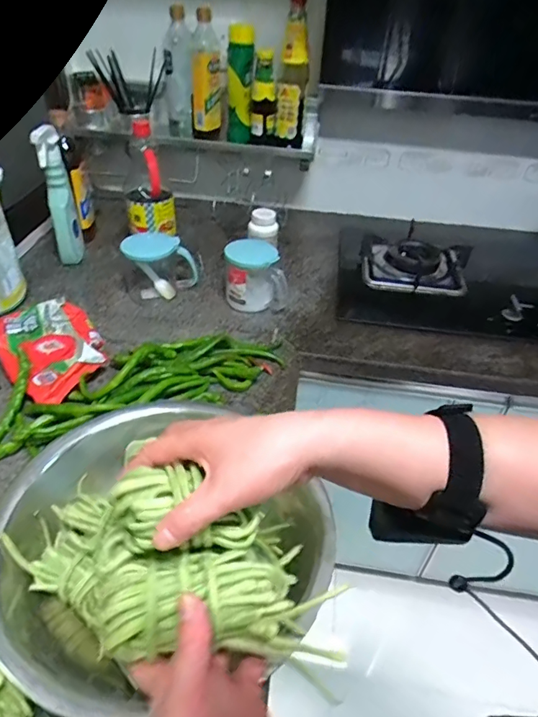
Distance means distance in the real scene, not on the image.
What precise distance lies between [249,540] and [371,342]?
22.43 inches

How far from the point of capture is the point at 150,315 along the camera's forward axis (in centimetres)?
86.2

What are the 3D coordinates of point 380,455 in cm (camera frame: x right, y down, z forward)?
(6.9, 6.1, 29.9)

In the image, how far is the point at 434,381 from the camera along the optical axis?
0.809 meters

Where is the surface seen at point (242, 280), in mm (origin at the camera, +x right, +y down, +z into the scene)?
(-45, -135, 829)

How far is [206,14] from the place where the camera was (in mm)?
915

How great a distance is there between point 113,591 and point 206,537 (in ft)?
0.209

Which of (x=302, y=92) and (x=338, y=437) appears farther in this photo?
(x=302, y=92)

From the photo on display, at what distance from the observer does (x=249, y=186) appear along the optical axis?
1100 millimetres

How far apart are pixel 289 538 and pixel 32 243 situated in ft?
2.774

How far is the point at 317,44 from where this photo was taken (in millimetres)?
904

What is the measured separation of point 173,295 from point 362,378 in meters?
0.377

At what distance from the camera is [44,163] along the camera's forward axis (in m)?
0.850

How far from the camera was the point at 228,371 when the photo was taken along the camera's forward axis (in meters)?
0.731

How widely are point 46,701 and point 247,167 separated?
39.37 inches

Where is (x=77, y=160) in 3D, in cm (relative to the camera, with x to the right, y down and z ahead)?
(-37.7, -39.1, 94.5)

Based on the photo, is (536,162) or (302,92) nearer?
(302,92)

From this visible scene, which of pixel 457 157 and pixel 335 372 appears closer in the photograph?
pixel 335 372

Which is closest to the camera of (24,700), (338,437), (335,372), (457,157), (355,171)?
(338,437)

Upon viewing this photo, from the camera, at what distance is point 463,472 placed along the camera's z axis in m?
0.299

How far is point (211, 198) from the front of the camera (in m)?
1.146

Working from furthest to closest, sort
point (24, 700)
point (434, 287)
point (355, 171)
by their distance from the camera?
point (355, 171) → point (434, 287) → point (24, 700)

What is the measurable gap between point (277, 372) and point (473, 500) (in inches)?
19.31
